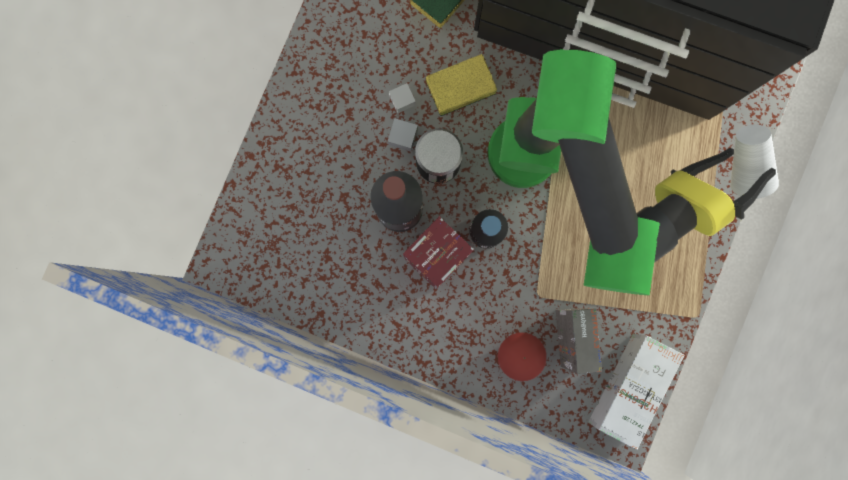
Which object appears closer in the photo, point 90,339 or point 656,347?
point 656,347

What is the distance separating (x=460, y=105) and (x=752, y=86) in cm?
46.1

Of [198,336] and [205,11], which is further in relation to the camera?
[205,11]

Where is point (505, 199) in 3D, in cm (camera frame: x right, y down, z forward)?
(13.4, -6.7, 165.3)

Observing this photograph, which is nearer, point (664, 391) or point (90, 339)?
point (664, 391)

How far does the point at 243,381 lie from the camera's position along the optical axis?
247.7 cm

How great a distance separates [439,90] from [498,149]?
136mm

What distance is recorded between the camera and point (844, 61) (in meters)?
2.527

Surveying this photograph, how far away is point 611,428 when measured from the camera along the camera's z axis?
5.007 ft

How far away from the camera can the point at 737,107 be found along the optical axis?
5.454 ft

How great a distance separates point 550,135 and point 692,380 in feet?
4.748

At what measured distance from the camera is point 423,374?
163.5 centimetres

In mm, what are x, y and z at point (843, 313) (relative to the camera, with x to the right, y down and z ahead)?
(802, 140, 1920)

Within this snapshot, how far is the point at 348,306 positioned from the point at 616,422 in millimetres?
463

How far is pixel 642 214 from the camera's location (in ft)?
4.375

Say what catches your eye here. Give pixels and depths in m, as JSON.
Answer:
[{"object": "cup", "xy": [753, 160], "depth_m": 1.383}, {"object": "box", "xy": [636, 389], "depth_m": 1.530}]

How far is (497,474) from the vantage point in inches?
96.89

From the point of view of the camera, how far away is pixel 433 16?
5.380ft
